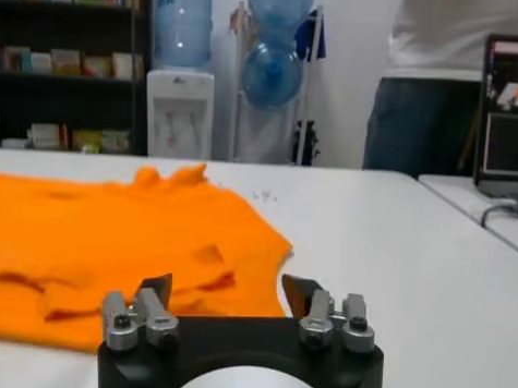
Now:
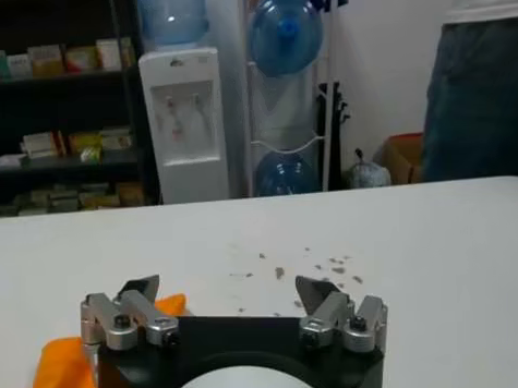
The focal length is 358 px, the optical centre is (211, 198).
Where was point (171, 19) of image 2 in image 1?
[180, 45]
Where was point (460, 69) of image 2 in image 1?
[386, 110]
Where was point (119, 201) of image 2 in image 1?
hidden
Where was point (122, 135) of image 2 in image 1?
[121, 138]
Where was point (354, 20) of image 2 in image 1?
[332, 73]
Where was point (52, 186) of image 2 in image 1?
hidden
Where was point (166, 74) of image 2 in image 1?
[168, 89]
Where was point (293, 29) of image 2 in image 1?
[279, 68]
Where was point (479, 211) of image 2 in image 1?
[362, 185]
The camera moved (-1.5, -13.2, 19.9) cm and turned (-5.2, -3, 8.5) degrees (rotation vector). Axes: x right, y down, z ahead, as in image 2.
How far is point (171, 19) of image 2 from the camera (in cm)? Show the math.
In image 1: (180, 45)
Lens distortion: small
Corrected for the turn = (180, 45) rotated by (5.2, 3, -8.5) degrees = (172, 11)
Shift in y = 11 - 19 = -8 px, too small to triangulate
Depth ≈ 133.3 cm
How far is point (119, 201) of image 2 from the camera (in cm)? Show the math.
In image 1: hidden, so can't triangulate
Depth ≈ 183.5 cm
